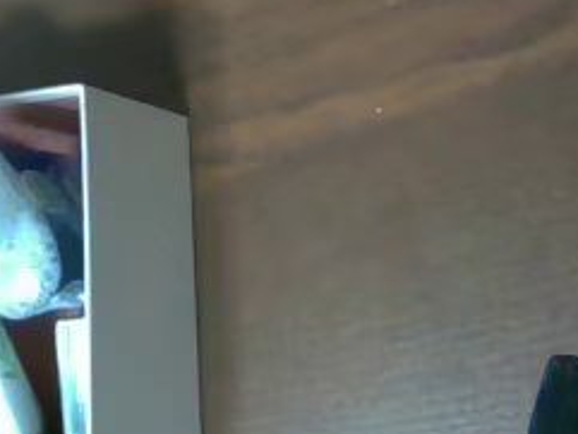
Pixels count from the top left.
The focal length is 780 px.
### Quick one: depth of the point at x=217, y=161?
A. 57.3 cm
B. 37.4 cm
B. 37.4 cm

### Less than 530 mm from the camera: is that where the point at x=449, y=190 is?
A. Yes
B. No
A. Yes

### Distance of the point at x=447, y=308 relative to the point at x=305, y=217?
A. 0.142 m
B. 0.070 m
B. 0.070 m

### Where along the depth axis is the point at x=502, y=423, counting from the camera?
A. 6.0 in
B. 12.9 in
B. 12.9 in

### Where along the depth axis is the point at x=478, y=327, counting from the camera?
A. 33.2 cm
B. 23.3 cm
A. 33.2 cm

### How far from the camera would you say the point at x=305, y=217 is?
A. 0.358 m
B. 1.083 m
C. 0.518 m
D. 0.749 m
A. 0.358 m

